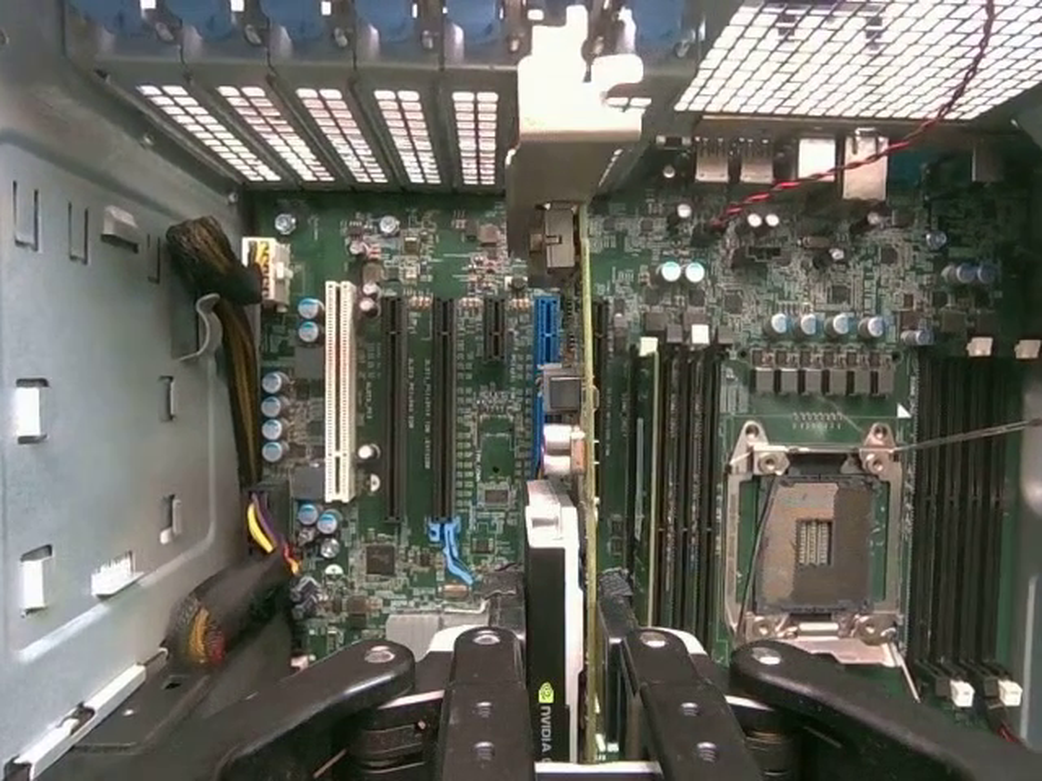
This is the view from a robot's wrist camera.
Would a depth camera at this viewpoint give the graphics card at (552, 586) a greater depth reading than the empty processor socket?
No.

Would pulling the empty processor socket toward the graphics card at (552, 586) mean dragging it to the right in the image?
No.

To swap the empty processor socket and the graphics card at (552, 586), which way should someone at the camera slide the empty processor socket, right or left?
Left.

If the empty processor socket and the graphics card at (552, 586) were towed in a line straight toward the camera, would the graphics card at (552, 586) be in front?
Yes.

